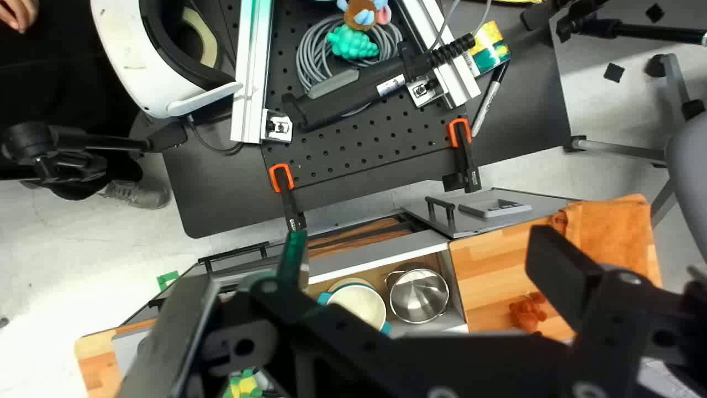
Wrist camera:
Determine whether the spot at pixel (610,314) is located at a distance greater than 4 cm from the camera.
Answer: yes
Determine whether the spot at pixel (386,104) is located at a distance greater than 30 cm from the camera.
Answer: yes
Determine whether the spot at pixel (663,243) is located at a distance greater than 77 cm from the camera.
Answer: yes
Determine whether the spot at pixel (525,299) is located at a distance greater than 100 cm from the camera.
Answer: no
Determine whether the spot at pixel (314,195) is located at a distance greater than 81 cm from the camera.
Answer: no
Determine whether the spot at pixel (479,325) is located at a distance greater than 30 cm from the camera.
Answer: yes
